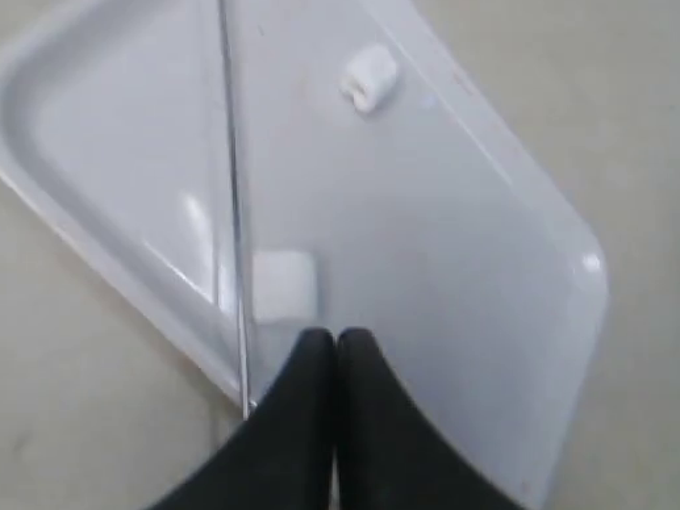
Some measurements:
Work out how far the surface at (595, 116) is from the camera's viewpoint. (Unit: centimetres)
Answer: 40.9cm
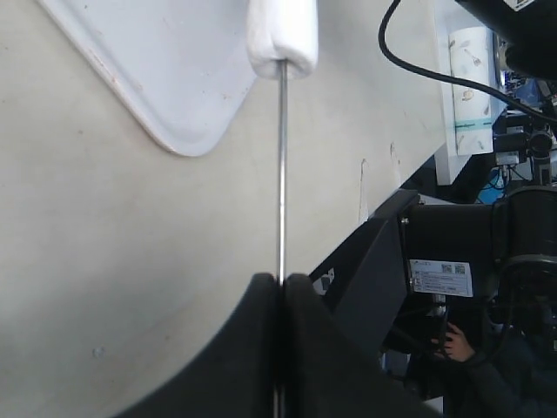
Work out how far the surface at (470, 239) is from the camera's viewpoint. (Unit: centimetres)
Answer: 42.4cm
